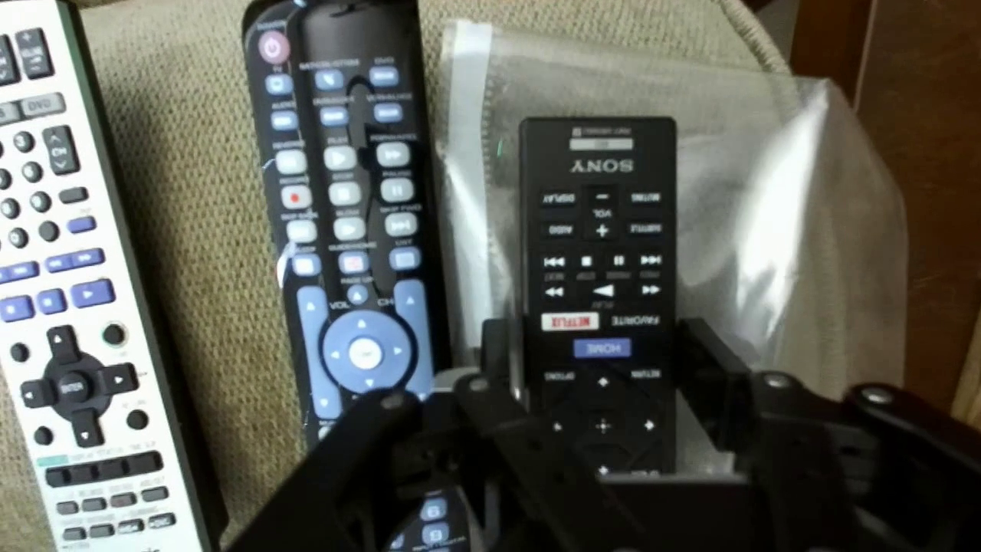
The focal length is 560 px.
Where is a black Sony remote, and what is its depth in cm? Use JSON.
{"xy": [601, 253], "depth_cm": 15.9}
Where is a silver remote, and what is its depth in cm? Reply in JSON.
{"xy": [84, 307], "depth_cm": 17.2}
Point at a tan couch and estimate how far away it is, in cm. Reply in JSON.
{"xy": [187, 153], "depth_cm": 19.3}
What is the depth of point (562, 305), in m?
0.159
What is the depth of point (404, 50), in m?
0.151
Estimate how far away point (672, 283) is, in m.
0.161
